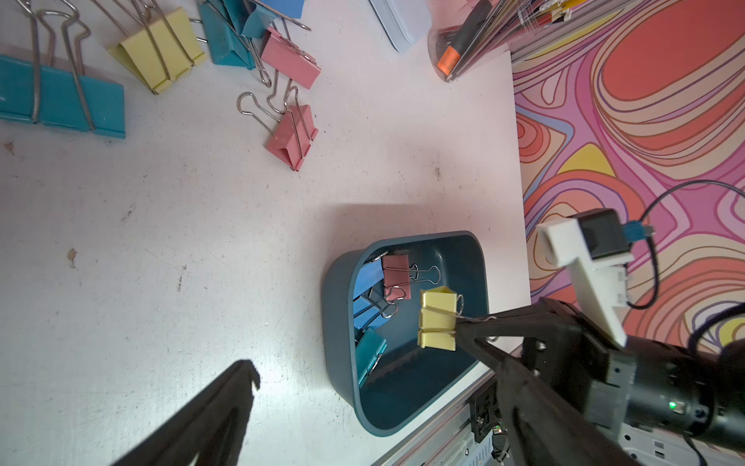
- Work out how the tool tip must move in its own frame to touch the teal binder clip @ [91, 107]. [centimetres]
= left 17.1; up 7.8; forward 10.9
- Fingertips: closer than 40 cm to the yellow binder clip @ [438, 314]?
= yes
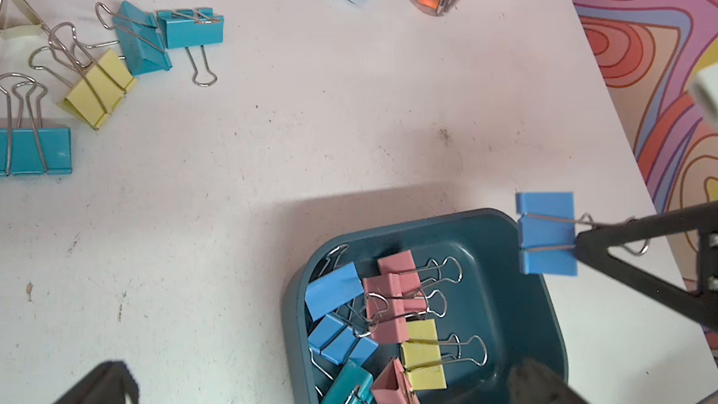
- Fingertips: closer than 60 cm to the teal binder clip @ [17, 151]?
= yes
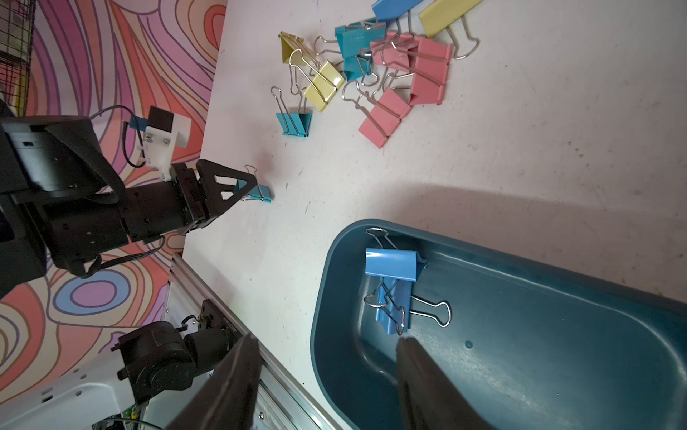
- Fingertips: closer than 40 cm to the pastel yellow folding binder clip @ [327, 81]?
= yes
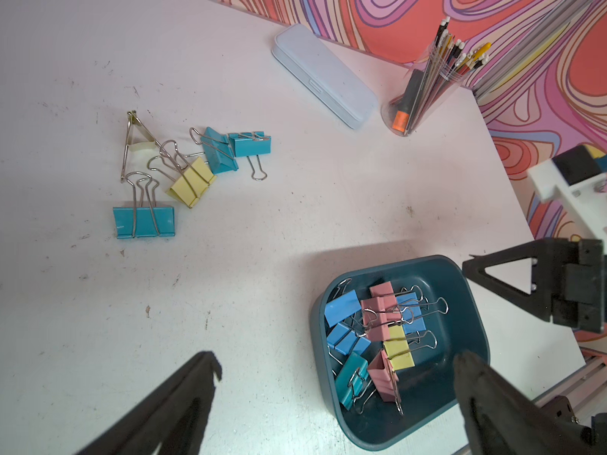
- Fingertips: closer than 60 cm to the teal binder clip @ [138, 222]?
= yes
